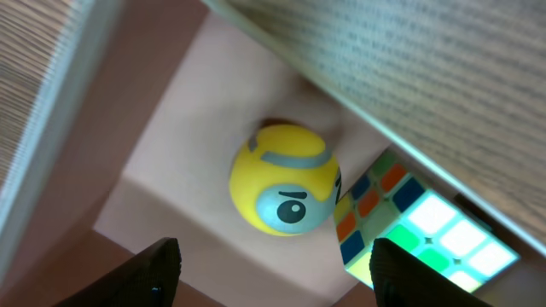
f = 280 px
<question>Could a parallel gripper set to 2.4cm close around the yellow ball toy seen at (x=285, y=179)?
A) No B) Yes</question>
<answer>A</answer>
<question>Find the distance between the cube seen at (x=391, y=207) and the camera.
A) 6.9cm B) 13.3cm</question>
<answer>B</answer>
<question>How far is the yellow ball toy seen at (x=285, y=179) from where the picture was taken?
A) 6.1cm B) 12.4cm</question>
<answer>B</answer>
